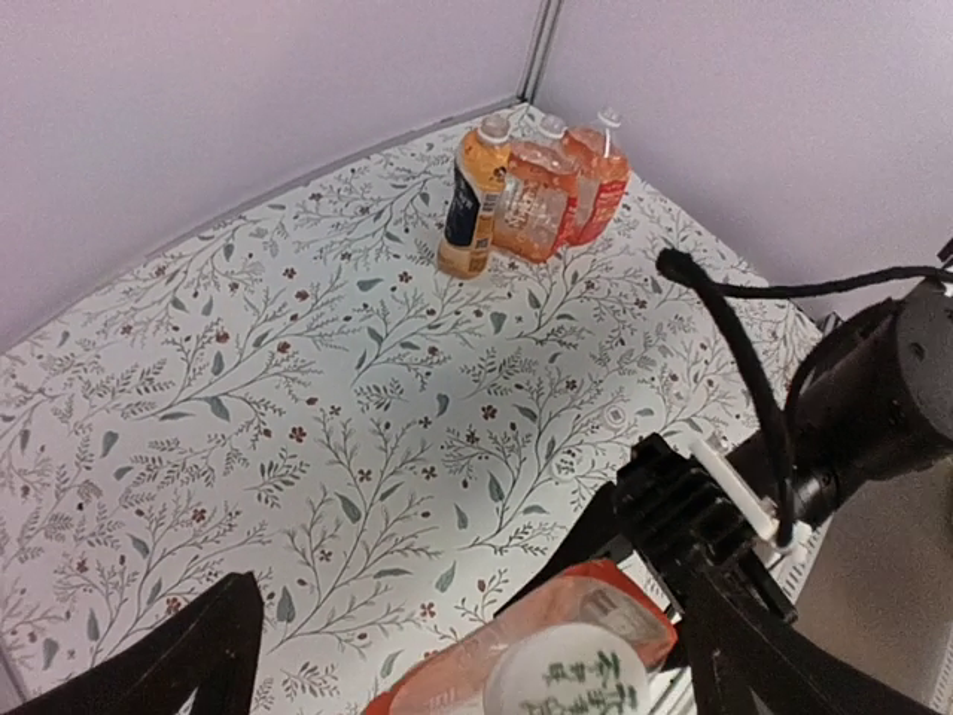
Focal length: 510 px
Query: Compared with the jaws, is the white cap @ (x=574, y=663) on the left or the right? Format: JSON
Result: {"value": "right"}
